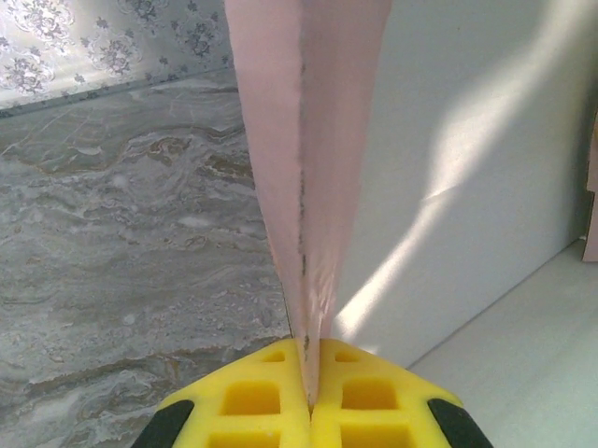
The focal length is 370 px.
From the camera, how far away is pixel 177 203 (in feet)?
1.32

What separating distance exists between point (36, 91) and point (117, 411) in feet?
1.47

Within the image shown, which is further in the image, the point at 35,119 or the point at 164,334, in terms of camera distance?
the point at 35,119

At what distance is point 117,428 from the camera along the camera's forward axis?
27.9cm

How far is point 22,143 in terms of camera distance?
1.489 feet

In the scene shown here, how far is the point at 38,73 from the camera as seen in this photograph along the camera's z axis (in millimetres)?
480

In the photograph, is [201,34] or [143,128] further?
[201,34]

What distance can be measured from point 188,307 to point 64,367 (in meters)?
0.11

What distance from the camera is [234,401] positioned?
0.228ft

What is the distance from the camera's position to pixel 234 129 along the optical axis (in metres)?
0.47

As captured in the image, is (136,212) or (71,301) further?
(136,212)

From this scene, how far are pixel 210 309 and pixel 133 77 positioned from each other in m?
0.39

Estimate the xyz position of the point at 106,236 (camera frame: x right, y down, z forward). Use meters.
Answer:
(-0.203, 0.012, 0.376)

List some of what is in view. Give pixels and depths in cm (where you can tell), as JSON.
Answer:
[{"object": "table", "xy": [121, 233], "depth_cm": 37.9}, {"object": "box", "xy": [308, 187]}]

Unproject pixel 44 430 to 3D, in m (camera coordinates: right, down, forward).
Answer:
(-0.198, 0.158, 0.278)

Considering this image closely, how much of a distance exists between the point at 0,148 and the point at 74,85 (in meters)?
0.13

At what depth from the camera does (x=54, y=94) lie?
1.663 ft

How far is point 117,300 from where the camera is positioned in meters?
0.34
